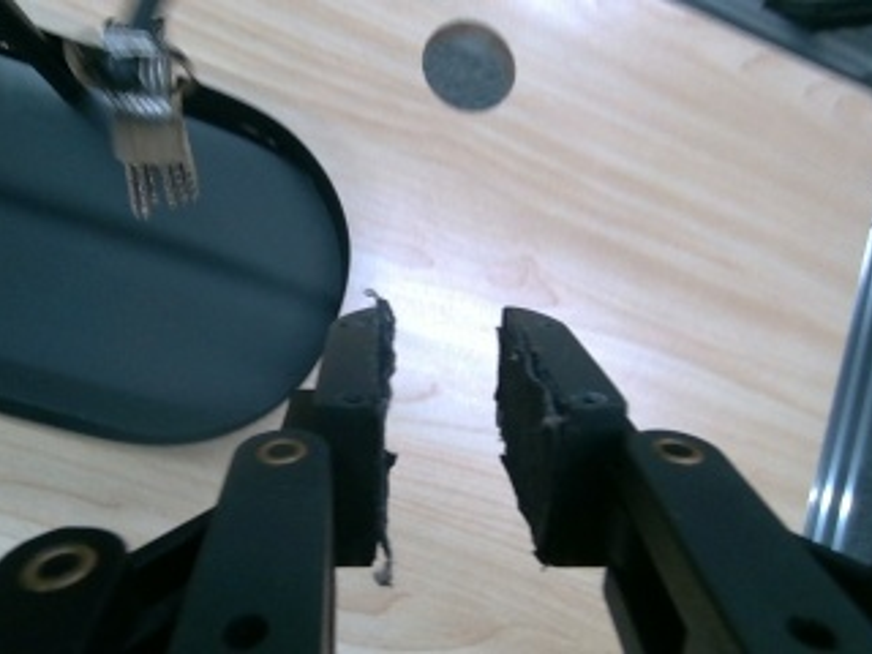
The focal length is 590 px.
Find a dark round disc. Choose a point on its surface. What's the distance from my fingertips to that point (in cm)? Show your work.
Where the fingertips would meet: pixel (443, 361), depth ≈ 11.2 cm
Dark round disc: pixel (467, 66), depth ≈ 30.6 cm
Forward = object depth - fingertip depth = 30.6 - 11.2 = 19.4 cm
Right of the fingertips ≈ 2.8 cm
Down from the fingertips ≈ -14.1 cm
Straight-line distance = √(forward² + right² + down²) = √(19.4² + 2.8² + (-14.1)²) = 24.1 cm
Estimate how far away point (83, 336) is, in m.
0.262
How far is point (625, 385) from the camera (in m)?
0.304
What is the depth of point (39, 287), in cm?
26.0
